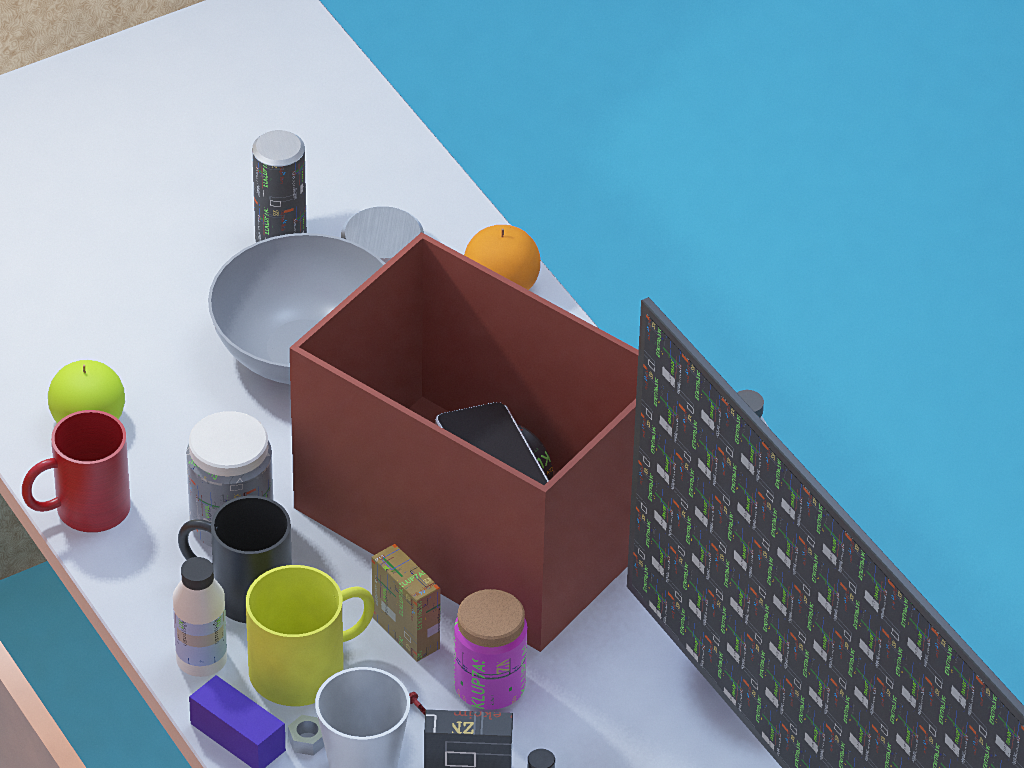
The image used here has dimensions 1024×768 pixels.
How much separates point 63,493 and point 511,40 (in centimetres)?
185.0

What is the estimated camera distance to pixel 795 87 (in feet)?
19.674

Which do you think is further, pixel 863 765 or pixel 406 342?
pixel 406 342

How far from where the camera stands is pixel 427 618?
4.226 metres

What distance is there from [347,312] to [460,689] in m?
0.375

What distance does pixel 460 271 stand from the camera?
4338mm

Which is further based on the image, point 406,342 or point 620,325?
point 620,325

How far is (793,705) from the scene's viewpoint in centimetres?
391.4

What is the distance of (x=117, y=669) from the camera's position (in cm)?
526.5

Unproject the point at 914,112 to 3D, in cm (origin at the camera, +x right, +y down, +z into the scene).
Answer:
(53.0, -35.7, 596.6)

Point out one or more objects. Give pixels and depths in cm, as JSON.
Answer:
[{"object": "can", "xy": [279, 184], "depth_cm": 456.5}, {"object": "jar", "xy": [226, 464], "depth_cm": 427.1}]

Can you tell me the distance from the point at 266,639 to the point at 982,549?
1484 mm

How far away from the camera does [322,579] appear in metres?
4.209

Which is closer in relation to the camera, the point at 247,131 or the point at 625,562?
the point at 625,562

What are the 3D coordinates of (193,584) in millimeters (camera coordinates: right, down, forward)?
(-293, 184, 4164)

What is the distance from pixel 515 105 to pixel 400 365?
1576 millimetres

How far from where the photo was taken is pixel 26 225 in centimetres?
466.8

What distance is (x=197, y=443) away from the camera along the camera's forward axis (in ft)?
14.073
